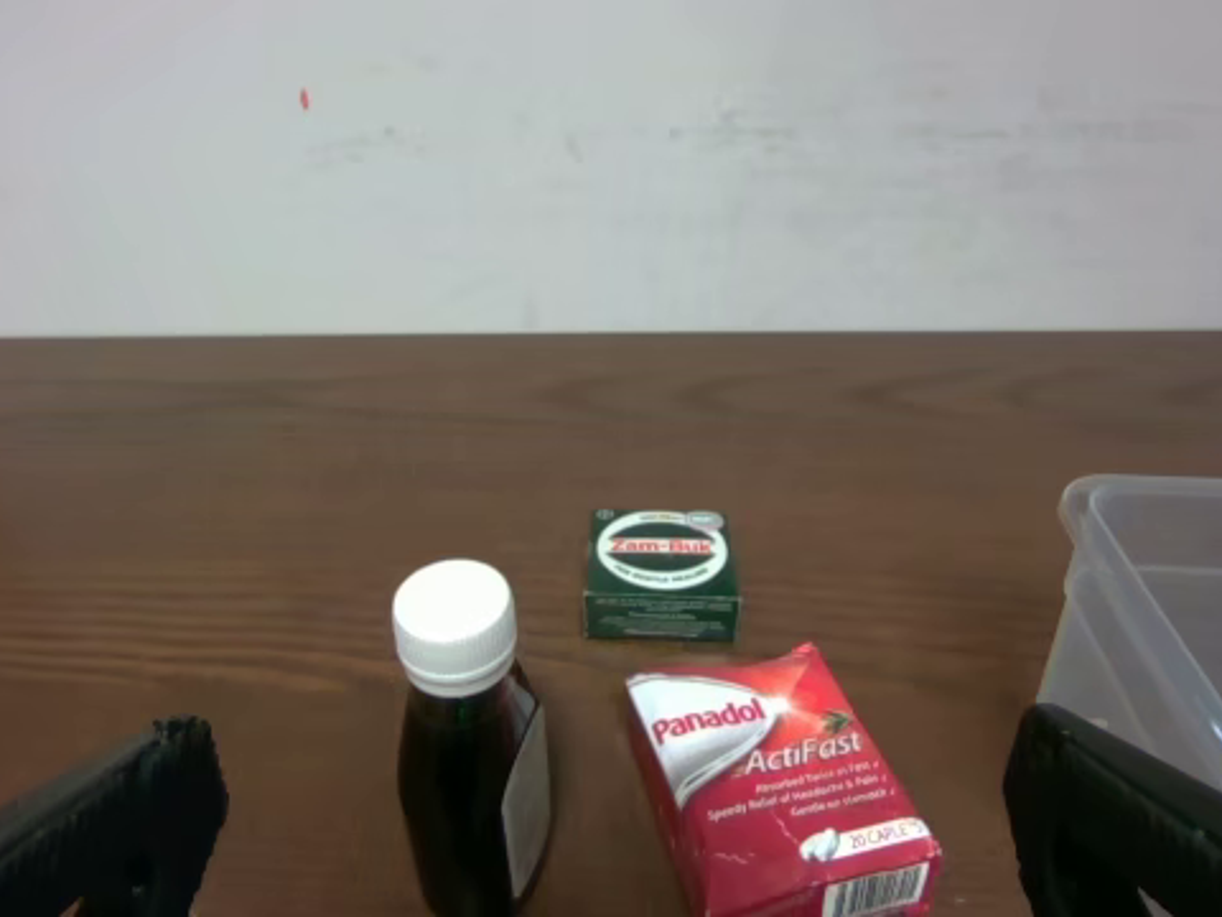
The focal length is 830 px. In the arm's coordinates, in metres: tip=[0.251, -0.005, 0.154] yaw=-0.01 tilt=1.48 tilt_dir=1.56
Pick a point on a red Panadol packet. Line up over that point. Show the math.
Red Panadol packet: pixel (800, 839)
Where the gripper would land: below the picture
Gap right in the picture ≈ 0.058 m
Gap up in the picture ≈ 0.078 m
Picture right, in the arm's axes = (cos(yaw), sin(yaw)) = (cos(-0.01), sin(-0.01)) = (1.000, -0.010)
Picture up, in the arm's axes = (-sin(yaw), cos(yaw)) = (0.010, 1.000)
Move = gap right · picture right + gap up · picture up = 0.058 · (1.000, -0.010) + 0.078 · (0.010, 1.000) = (0.059, 0.077) m
New position = tip + move = (0.251, -0.005) + (0.059, 0.077) = (0.310, 0.072) m
Length of the move = √(0.059² + 0.077²) = 0.097 m
Lined up already (within 0.02 m)? 0.097 ≥ 0.02, so no
